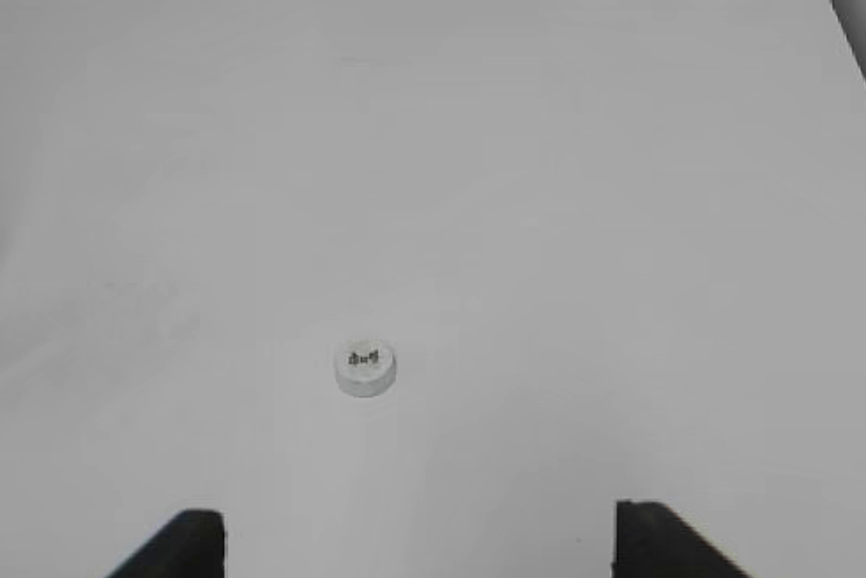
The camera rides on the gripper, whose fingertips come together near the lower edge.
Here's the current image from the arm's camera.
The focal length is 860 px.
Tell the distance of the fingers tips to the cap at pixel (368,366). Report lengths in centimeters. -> 30.1 centimetres.
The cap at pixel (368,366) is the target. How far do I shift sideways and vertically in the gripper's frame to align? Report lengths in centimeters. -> Left by 2.1 centimetres, down by 8.8 centimetres.
